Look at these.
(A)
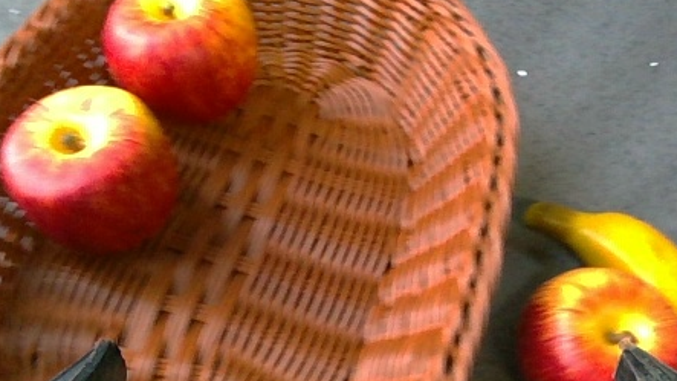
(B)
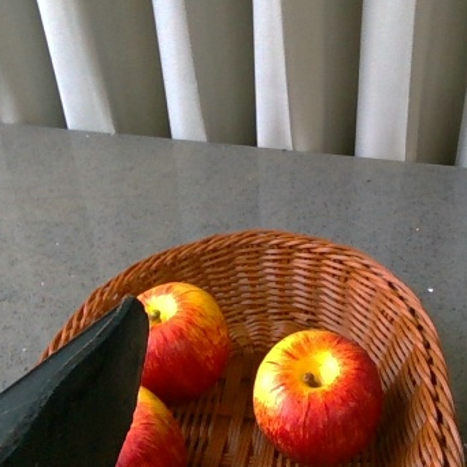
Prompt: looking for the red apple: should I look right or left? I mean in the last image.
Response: right

